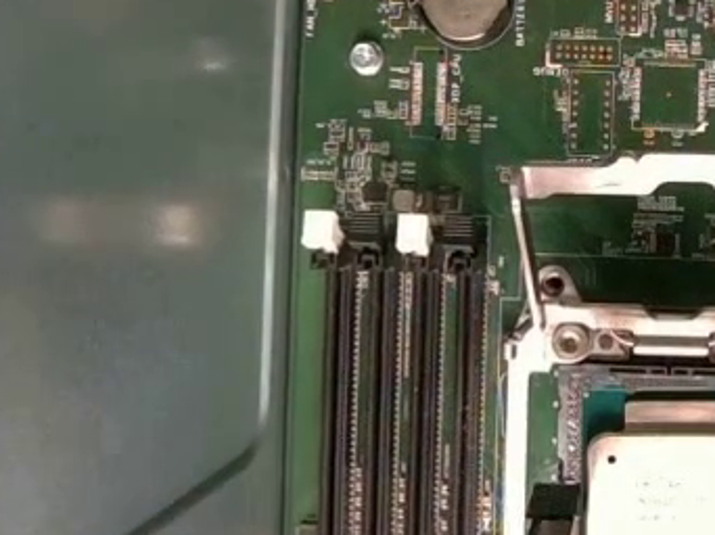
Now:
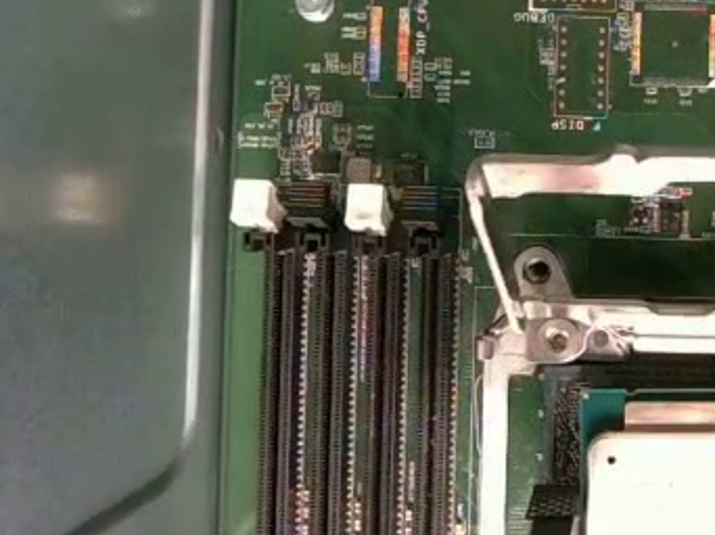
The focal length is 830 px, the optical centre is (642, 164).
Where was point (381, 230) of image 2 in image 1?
[425, 252]
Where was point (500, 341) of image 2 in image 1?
[522, 343]
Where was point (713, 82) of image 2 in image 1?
[701, 127]
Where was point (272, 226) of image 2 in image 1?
[334, 248]
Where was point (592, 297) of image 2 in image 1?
[599, 303]
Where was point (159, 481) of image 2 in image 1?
[239, 462]
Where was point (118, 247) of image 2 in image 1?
[214, 267]
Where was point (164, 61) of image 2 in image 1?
[246, 112]
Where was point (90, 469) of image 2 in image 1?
[196, 446]
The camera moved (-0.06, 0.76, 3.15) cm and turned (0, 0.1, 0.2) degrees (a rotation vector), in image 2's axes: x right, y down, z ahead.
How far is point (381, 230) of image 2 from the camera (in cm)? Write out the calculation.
Same point in image 1: (425, 252)
Lens distortion: small
Without the rotation = (425, 252) rotated by (0, -0.1, -0.2) degrees = (424, 253)
Disparity in x = 424 - 381 = 43 px
Pixels from centre = 424 - 642 = -218 px
Depth = (focal length · move right - pixels from centre · move ahead) / disparity = (830 · (-0.06) - (-218) · 3.15) / 43 = (-49.8 - (-686.7)) / 43 = 636.9 / 43 = 14.8 cm
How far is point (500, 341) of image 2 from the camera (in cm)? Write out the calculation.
Same point in image 1: (522, 343)
Lens distortion: small
Without the rotation = (522, 343) rotated by (0, -0.1, -0.2) degrees = (521, 343)
Disparity in x = 521 - 500 = 21 px
Pixels from centre = 521 - 642 = -121 px
Depth = (focal length · move right - pixels from centre · move ahead) / disparity = (830 · (-0.06) - (-121) · 3.15) / 21 = (-49.8 - (-381.15)) / 21 = 331.35 / 21 = 15.8 cm
